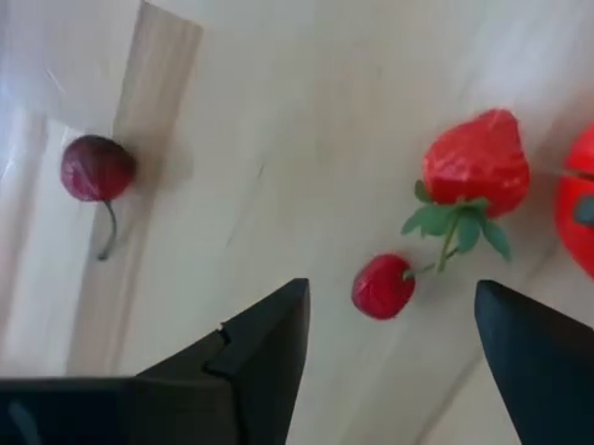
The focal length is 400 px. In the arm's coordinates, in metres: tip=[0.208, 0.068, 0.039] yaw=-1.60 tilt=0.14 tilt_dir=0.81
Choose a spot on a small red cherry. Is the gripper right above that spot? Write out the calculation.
Small red cherry: at (383, 286)
Spot straight below the gripper: (396, 250)
Gap right in the picture ≈ -0.004 m
Gap up in the picture ≈ -0.010 m
Picture right, in the arm's axes = (cos(yaw), sin(yaw)) = (cos(-1.60), sin(-1.60)) = (-0.029, -1.000)
Picture up, in the arm's axes = (-sin(yaw), cos(yaw)) = (1.000, -0.029)
Move = gap right · picture right + gap up · picture up = -0.004 · (-0.029, -1.000) + (-0.010) · (1.000, -0.029) = (-0.010, 0.004) m
Goal = tip + move = (0.208, 0.068) + (-0.010, 0.004) = (0.198, 0.072) m
Length of the move = √((-0.010)² + 0.004²) = 0.011 m
Lined up (within 0.02 m)? 0.011 < 0.02, so yes
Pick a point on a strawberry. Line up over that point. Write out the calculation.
Strawberry: at (475, 161)
Spot straight below the gripper: (396, 250)
Gap right in the picture ≈ 0.022 m
Gap up in the picture ≈ 0.036 m
Picture right, in the arm's axes = (cos(yaw), sin(yaw)) = (cos(-1.60), sin(-1.60)) = (-0.029, -1.000)
Picture up, in the arm's axes = (-sin(yaw), cos(yaw)) = (1.000, -0.029)
Move = gap right · picture right + gap up · picture up = 0.022 · (-0.029, -1.000) + 0.036 · (1.000, -0.029) = (0.035, -0.023) m
Goal = tip + move = (0.208, 0.068) + (0.035, -0.023) = (0.243, 0.045) m
Length of the move = √(0.035² + (-0.023)²) = 0.042 m
Already lined up (within 0.02 m)? 0.042 ≥ 0.02, so no
